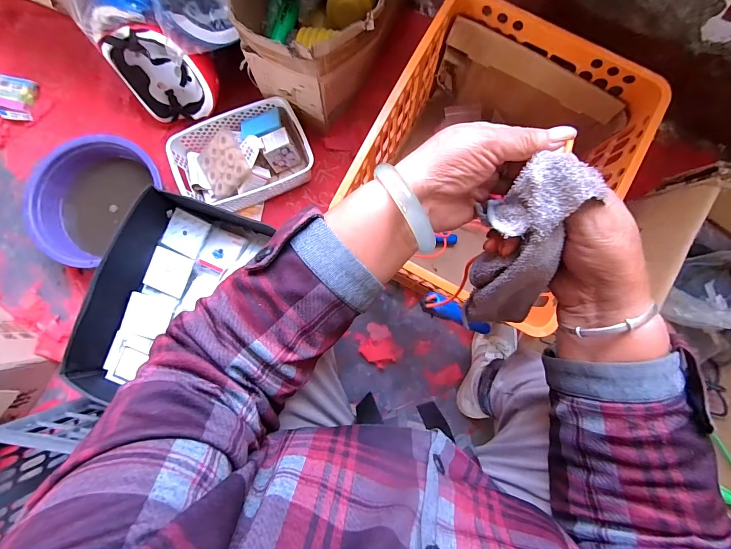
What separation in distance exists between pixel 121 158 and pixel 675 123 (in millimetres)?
1398

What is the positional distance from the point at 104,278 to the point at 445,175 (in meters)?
0.69

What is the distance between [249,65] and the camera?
2.262ft

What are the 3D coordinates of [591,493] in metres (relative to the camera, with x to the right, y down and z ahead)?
(0.177, 0.172, 0.260)

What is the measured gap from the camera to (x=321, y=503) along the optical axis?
21.2 cm

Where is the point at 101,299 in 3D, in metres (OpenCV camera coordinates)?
(-0.508, 0.048, 0.635)

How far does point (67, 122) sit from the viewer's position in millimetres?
862

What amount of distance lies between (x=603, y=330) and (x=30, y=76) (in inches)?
53.36

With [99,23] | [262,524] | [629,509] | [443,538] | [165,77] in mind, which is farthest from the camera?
[165,77]

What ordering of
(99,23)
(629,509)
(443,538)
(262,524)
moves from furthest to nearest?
(99,23)
(629,509)
(443,538)
(262,524)

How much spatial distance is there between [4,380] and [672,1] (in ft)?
4.86

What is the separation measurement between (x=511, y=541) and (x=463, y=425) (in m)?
0.57

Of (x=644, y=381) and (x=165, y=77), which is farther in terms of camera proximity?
(x=165, y=77)

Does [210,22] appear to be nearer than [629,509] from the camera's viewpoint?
No

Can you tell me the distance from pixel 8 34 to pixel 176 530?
54.30 inches

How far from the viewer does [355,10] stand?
653mm

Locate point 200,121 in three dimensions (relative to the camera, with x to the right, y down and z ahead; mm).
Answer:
(-385, -357, 772)

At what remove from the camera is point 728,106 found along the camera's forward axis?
757 mm

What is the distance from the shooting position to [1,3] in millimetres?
906

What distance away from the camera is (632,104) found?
1.902ft

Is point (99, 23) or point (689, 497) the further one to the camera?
point (99, 23)

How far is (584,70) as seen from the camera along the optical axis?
574mm

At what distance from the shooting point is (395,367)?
78.2 cm
